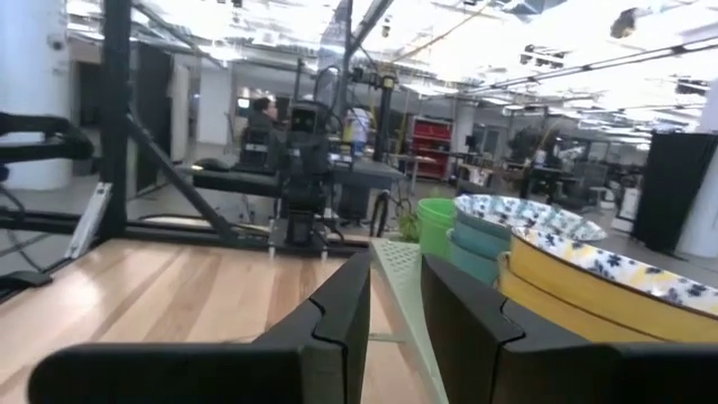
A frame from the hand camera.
> I'd like to know the distance between point <601, 74> and point <582, 198>. (Unit: m) Number only.
1.68
> depth from camera for point <679, 38>
(Unit: m) Number only.
4.40
> What is the distance between the camera and point <422, 140> in m? Number only.
4.97
> For this image, determine the depth of point <601, 74>. (Unit: m) Number only.
4.84
> Of the two, point <582, 198> and point <218, 330>, which is closest to the camera?
point <218, 330>
> does point <222, 380> sit further than 0.016 m away from the lens
(yes/no)
Yes.
